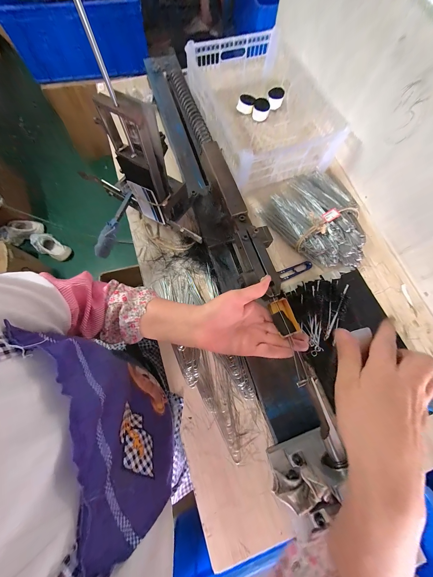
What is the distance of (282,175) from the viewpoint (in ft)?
1.746

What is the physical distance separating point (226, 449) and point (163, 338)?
0.253 metres

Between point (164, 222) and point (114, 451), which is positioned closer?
point (114, 451)

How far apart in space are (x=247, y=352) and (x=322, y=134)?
0.509m

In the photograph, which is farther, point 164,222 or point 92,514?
point 164,222

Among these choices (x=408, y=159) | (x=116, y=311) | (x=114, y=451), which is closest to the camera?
(x=114, y=451)

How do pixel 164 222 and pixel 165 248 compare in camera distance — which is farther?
pixel 165 248

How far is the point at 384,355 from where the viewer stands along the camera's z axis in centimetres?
20.9

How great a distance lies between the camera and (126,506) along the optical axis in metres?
0.179

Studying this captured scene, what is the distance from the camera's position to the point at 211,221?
46.3 cm

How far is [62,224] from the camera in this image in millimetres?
1209

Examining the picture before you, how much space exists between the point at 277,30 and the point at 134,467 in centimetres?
96.3

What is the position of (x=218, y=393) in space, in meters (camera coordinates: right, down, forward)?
(0.003, 0.208, 0.402)

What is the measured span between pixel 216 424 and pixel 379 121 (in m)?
0.709

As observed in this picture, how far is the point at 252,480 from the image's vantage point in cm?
36.2

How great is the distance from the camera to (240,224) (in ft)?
1.077

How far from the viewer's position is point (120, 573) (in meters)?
0.149

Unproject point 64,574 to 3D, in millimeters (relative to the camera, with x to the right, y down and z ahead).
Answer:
(-94, 178, 127)

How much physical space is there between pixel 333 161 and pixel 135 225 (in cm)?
54.7

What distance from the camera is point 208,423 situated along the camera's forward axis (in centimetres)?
38.4

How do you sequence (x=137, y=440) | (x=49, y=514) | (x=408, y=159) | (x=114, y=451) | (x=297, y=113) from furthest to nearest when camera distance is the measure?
1. (x=297, y=113)
2. (x=408, y=159)
3. (x=137, y=440)
4. (x=114, y=451)
5. (x=49, y=514)

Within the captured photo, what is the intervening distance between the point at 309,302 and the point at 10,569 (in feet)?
1.441

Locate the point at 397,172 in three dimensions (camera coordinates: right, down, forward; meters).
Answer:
(0.395, -0.252, 0.443)
